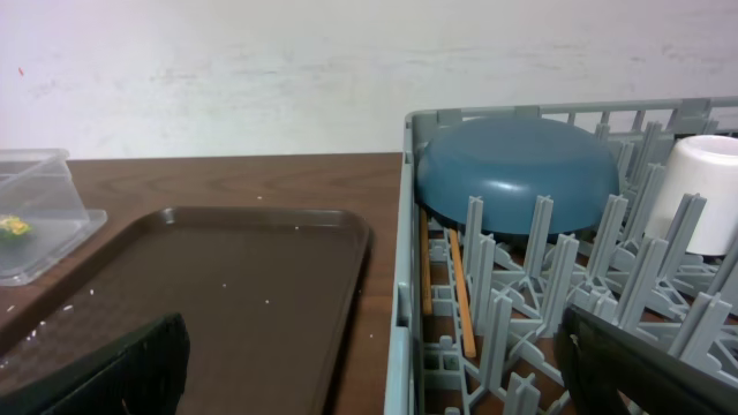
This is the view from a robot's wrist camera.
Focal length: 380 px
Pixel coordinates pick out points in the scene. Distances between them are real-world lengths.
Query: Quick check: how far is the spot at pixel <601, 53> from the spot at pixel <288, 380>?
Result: 54.5 cm
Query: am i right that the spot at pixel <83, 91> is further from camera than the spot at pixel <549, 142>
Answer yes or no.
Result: Yes
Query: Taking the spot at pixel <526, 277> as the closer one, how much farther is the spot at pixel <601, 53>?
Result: 17.4 cm
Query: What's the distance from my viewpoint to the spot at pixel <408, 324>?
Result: 19.1 cm
